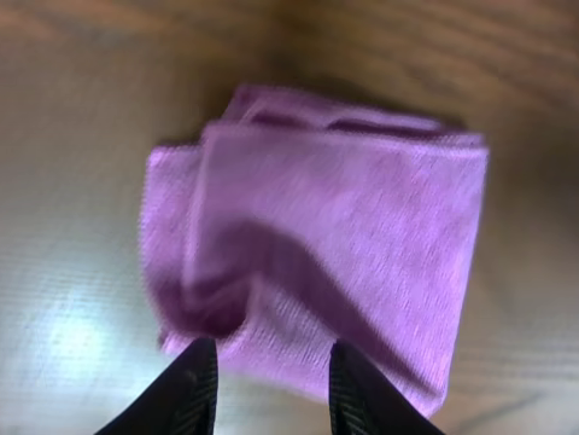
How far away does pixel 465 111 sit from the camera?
222mm

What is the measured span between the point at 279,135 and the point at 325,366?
0.361 ft

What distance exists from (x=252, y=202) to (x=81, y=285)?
8.8cm

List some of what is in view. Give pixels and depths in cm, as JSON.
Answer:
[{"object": "cloth", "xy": [339, 230], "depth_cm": 19.6}]

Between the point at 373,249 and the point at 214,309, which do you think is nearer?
the point at 214,309

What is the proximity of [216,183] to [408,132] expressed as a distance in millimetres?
103

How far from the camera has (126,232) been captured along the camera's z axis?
17.9 centimetres

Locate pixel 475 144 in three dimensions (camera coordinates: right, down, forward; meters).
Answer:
(0.100, -0.039, 0.216)

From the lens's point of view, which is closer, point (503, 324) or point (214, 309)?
point (214, 309)

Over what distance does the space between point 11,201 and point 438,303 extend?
216mm

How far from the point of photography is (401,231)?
206 mm

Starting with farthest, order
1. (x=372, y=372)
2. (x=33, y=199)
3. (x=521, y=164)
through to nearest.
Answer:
1. (x=521, y=164)
2. (x=33, y=199)
3. (x=372, y=372)

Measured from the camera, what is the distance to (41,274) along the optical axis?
0.560 ft

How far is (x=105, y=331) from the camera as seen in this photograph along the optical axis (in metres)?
0.18

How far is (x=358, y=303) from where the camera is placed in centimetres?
20.2

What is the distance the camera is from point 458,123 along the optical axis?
22.2cm

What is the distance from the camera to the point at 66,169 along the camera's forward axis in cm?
16.9

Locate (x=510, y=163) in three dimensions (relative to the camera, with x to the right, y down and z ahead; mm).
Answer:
(129, -31, 234)
